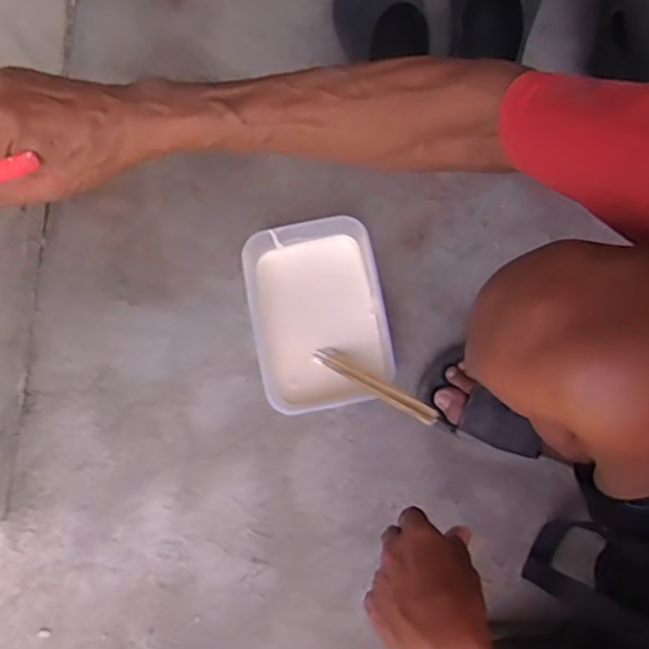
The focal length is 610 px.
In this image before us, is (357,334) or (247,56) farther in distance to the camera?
(247,56)

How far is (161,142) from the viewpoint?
0.373 metres

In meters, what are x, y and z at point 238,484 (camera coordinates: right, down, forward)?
(-0.097, 0.181, 0.691)

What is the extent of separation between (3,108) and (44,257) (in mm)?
432

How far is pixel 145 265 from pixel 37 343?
0.506ft

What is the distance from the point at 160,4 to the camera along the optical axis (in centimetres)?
75.4

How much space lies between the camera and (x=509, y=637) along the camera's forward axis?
2.082 feet

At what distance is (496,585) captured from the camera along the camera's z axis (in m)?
0.674

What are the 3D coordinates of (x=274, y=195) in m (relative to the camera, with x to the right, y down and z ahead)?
(-0.061, -0.156, 0.737)

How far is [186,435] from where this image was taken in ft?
2.289

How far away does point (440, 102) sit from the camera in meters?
0.374

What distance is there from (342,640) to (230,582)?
0.138m

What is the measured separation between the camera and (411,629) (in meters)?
0.340

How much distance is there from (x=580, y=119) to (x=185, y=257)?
506mm

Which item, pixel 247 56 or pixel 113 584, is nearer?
pixel 113 584

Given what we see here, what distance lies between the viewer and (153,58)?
2.484ft

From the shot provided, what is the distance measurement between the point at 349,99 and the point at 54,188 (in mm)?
186

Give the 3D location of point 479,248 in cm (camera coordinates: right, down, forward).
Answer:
(18.6, -9.1, 73.1)

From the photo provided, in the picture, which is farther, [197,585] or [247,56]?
[247,56]

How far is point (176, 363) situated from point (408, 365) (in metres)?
0.269

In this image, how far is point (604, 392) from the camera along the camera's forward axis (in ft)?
0.896
